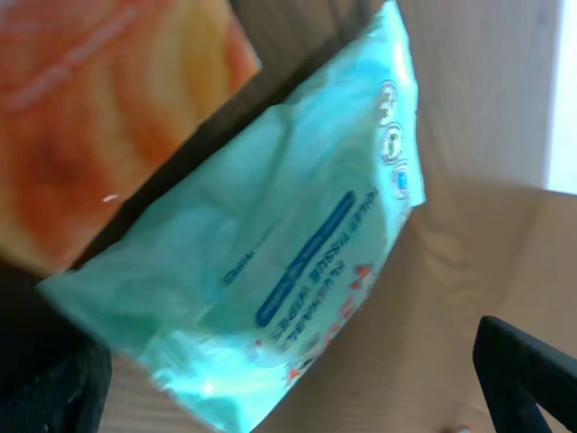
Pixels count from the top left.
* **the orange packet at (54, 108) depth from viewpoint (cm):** 5
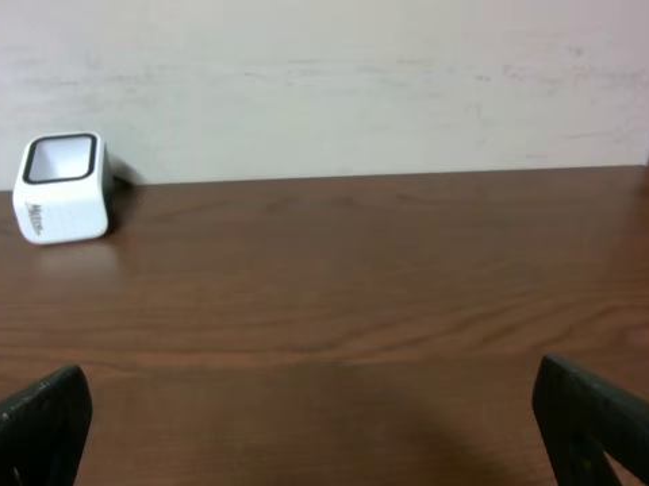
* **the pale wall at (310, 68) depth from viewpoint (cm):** 54
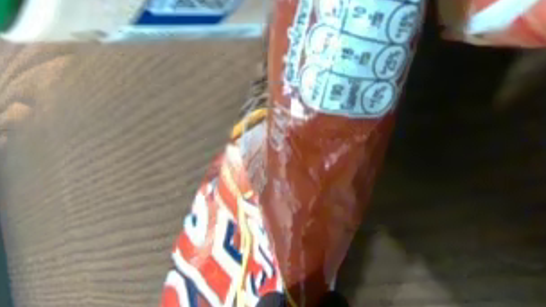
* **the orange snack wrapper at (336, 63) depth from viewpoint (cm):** 7
